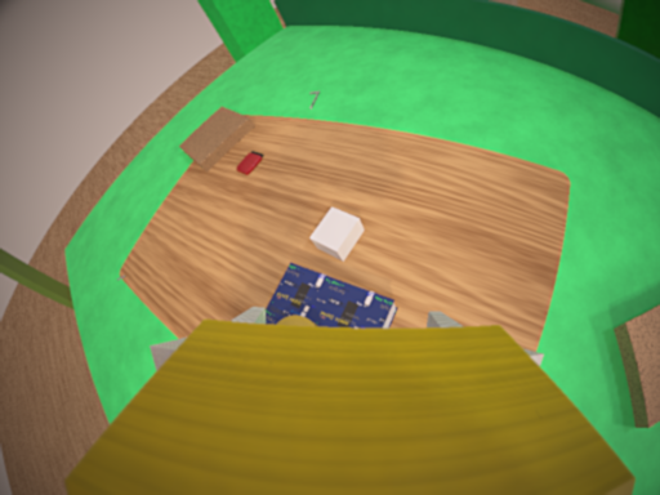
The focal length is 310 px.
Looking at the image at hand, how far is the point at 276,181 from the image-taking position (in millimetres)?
496

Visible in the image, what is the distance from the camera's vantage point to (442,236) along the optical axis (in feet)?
1.177

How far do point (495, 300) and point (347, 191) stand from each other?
250mm

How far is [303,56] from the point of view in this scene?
2.316 feet

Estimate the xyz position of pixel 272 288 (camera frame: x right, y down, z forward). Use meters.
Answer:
(-0.076, 0.054, 0.402)

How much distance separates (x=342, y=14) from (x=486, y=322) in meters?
0.856

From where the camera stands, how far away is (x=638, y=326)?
201 mm

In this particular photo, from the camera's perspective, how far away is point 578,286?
0.892ft

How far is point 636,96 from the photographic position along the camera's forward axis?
1.051 ft

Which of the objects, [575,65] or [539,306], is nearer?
[539,306]

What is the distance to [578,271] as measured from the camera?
10.99 inches

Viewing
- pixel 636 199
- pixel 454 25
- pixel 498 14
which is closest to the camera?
pixel 636 199

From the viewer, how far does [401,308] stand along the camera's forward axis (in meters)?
0.335

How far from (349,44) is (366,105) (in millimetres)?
294

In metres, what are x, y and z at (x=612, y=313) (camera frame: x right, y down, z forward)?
(0.322, 0.076, 0.241)

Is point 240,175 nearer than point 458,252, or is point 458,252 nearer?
point 458,252

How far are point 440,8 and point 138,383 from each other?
93.4 centimetres
